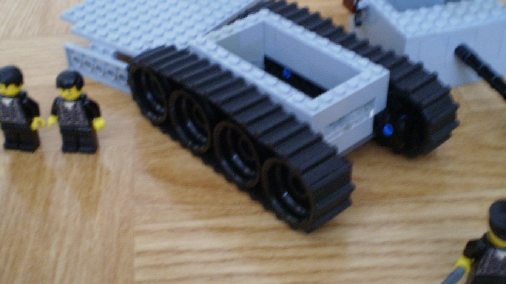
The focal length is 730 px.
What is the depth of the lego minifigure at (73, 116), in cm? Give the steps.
Opposite edges: (56, 76), (96, 149)
True span ≈ 3.8 cm
Apparent span = √((96 − 56)² + (149 − 76)²) = 83 px
Depth = focal length × true span ÷ apparent span = 730 × 3.8 ÷ 83 = 33.4 cm
